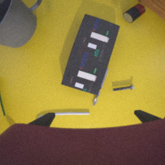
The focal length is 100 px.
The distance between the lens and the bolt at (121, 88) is 186 mm.
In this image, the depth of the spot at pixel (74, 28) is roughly 176 mm.
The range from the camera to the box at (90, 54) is 161 mm.
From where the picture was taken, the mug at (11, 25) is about 107 mm away.
